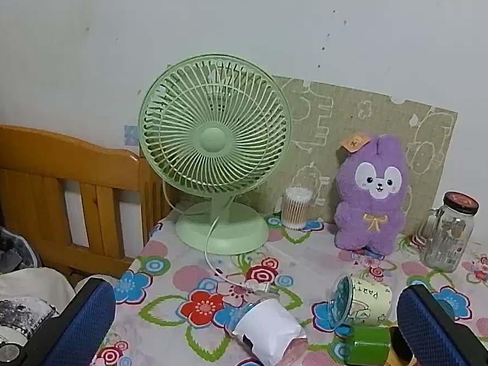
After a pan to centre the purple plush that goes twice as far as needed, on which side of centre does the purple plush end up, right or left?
left
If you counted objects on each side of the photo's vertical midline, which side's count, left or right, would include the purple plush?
right
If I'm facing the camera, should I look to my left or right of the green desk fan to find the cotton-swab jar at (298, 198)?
left
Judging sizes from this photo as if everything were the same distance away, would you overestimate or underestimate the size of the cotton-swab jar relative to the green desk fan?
underestimate
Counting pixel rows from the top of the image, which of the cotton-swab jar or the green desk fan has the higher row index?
the cotton-swab jar
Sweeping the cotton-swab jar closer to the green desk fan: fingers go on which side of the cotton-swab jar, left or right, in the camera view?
right
